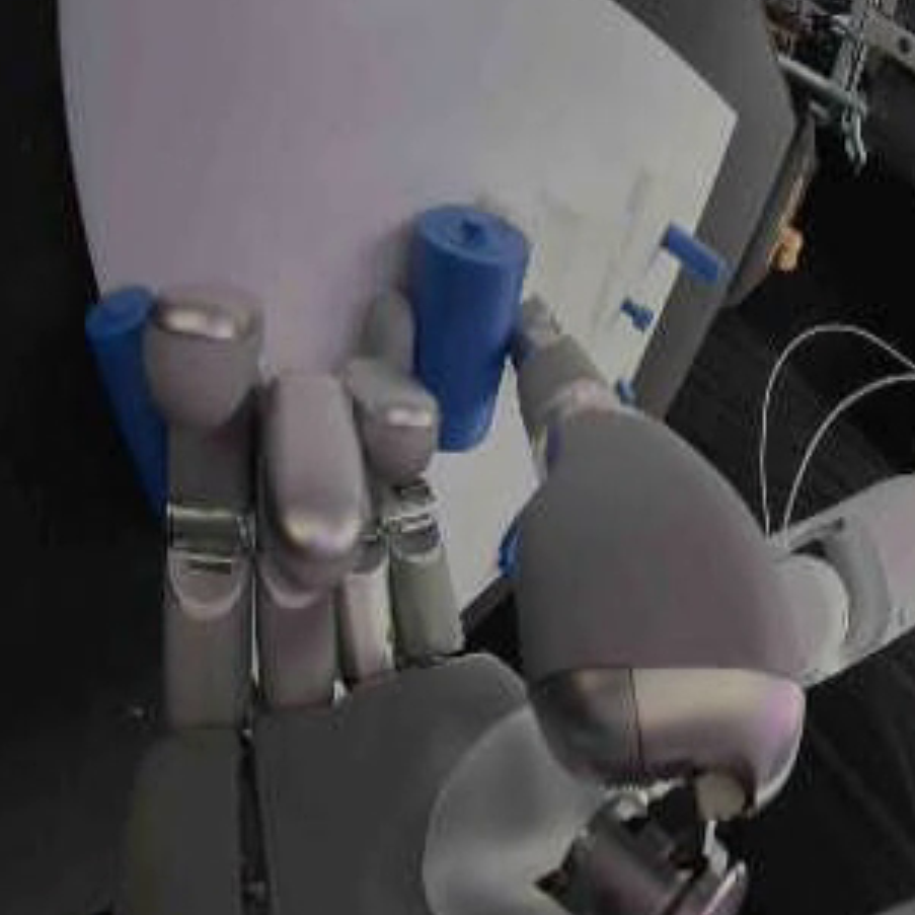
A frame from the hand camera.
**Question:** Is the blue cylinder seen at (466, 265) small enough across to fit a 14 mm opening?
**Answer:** Nope.

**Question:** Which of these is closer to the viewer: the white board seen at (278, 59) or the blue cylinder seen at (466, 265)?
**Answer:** The white board.

